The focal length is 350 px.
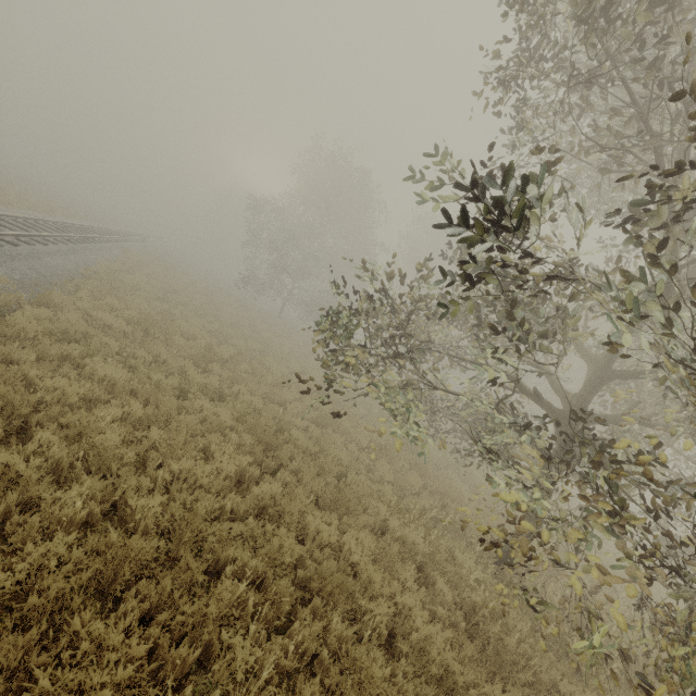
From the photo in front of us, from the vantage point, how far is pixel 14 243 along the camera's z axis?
11656mm

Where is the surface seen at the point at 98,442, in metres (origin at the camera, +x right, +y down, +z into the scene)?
(-3.70, 1.40, 5.16)

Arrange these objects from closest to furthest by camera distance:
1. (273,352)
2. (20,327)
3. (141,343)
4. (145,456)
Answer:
(145,456)
(20,327)
(141,343)
(273,352)

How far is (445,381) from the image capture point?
496 inches

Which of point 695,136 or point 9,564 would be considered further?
point 9,564

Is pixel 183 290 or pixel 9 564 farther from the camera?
pixel 183 290

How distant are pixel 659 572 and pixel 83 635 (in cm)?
592

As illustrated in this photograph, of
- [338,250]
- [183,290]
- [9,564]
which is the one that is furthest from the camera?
[338,250]

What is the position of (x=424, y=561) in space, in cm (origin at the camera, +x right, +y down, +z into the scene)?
(155, 431, 702)

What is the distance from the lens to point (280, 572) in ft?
15.8

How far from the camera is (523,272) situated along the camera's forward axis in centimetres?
368

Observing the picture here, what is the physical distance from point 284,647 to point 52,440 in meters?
4.18

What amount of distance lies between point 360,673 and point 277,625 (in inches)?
44.5

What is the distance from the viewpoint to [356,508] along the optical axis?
7.27m

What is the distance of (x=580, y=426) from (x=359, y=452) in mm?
6201

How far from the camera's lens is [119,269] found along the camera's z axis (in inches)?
706

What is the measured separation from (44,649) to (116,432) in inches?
123

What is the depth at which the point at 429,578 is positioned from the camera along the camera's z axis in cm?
681

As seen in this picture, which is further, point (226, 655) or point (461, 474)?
point (461, 474)

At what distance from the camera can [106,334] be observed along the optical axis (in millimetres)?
9133

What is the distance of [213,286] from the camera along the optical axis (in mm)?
34531

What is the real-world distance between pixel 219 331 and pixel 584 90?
47.5ft
